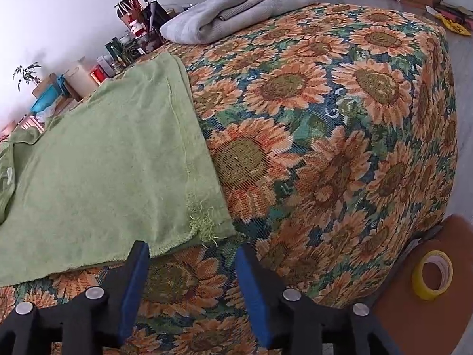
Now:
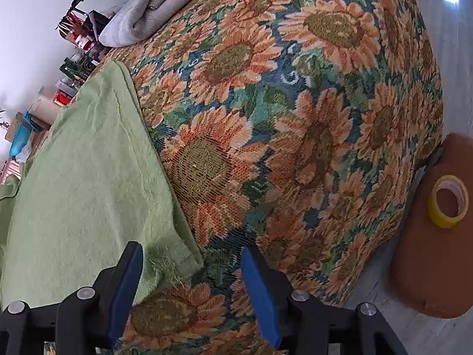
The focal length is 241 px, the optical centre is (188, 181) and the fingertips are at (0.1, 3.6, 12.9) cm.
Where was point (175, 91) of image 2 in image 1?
[230, 95]
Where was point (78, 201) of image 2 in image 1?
[110, 161]
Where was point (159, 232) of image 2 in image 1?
[206, 194]
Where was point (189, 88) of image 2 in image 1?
[243, 97]
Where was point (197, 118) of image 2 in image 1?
[246, 121]
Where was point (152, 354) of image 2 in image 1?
[137, 320]
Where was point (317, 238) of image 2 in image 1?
[313, 258]
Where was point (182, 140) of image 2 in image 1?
[229, 135]
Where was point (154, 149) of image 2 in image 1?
[202, 134]
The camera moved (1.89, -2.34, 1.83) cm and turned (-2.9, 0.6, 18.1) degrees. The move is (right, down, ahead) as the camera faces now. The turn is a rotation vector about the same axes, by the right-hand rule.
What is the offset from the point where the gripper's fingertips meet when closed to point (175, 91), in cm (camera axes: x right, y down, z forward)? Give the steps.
In image 1: (230, 95)
Lens distortion: too large to triangulate
Depth ~ 19.1 cm
Right of the camera ~ -1.0 cm
Down from the camera ~ -7.5 cm
From the fingertips = (right, down, depth) - fingertips = (-1.0, -7.5, 19.1) - (0.1, 3.6, 12.9) = (-1.1, -11.1, 6.2) cm
Between the fingers? no
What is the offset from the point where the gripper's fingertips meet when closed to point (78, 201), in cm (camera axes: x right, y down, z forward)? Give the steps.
In image 1: (110, 161)
Lens distortion: small
Without the rotation = (110, 161) rotated by (2.9, -0.6, -18.1) degrees = (103, 175)
Disparity in y = 175 - 201 = -26 px
Pixels from centre = 175 - 181 = -6 px
Depth = (focal length * move down - pixels from centre * move ahead) / disparity = (241 * (-2.34) - (-6) * 1.83) / (-26) = (-563.94 - (-10.98)) / (-26) = -552.96 / (-26) = 21.3 cm
Right of the camera ~ -10.5 cm
Down from the camera ~ 1.9 cm
From the fingertips = (right, down, depth) - fingertips = (-10.5, 1.9, 21.3) - (0.1, 3.6, 12.9) = (-10.6, -1.7, 8.4) cm
Between the fingers? no
